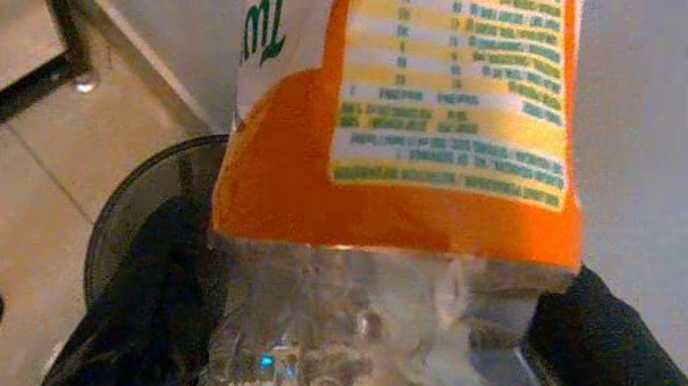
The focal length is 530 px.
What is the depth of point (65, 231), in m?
0.69
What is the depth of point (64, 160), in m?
0.71
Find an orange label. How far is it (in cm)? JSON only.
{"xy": [408, 105], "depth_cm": 5.9}
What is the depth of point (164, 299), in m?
0.07
